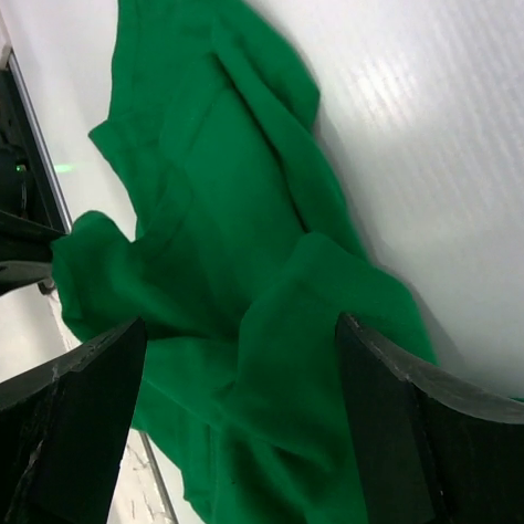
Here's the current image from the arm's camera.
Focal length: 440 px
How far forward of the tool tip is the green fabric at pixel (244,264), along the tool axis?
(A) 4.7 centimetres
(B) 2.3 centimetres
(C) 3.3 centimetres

(A) 4.7 centimetres

